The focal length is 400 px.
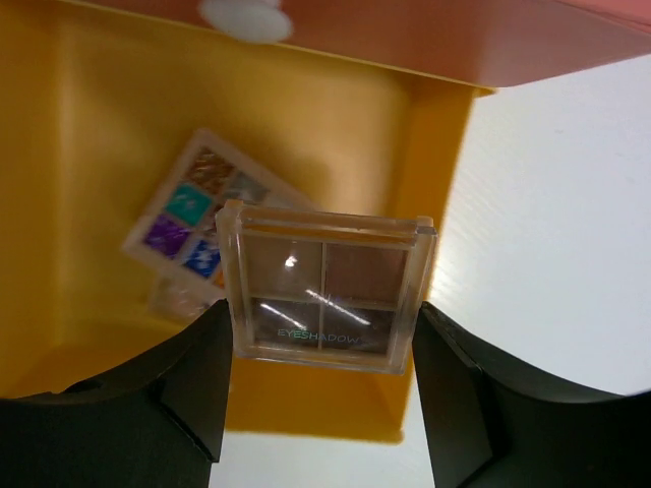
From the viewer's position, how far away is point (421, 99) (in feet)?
0.68

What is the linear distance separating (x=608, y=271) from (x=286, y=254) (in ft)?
0.82

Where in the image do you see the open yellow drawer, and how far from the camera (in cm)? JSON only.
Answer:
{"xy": [103, 122], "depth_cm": 19.5}

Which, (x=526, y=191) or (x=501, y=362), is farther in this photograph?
(x=526, y=191)

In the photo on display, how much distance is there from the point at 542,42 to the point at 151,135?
0.18 meters

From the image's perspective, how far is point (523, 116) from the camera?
0.772 ft

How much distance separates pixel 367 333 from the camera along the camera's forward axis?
0.14 m

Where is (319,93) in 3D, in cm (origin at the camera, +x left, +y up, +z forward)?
(0.7, 8.2, 20.9)

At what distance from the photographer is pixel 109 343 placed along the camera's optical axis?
0.22m

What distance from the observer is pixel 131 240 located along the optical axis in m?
0.20

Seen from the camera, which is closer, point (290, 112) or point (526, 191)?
point (290, 112)

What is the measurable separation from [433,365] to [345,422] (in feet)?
0.32

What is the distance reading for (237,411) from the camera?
0.613 ft

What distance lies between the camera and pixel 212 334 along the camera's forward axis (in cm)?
10.9

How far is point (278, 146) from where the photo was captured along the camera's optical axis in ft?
0.70

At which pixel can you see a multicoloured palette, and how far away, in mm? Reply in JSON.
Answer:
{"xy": [184, 208], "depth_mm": 197}

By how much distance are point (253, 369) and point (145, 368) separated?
0.478ft

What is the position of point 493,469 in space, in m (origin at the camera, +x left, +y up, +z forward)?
(-0.030, -0.041, 0.073)

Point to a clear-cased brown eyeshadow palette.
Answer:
(323, 290)

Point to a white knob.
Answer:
(245, 18)

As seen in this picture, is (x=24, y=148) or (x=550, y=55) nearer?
(x=550, y=55)
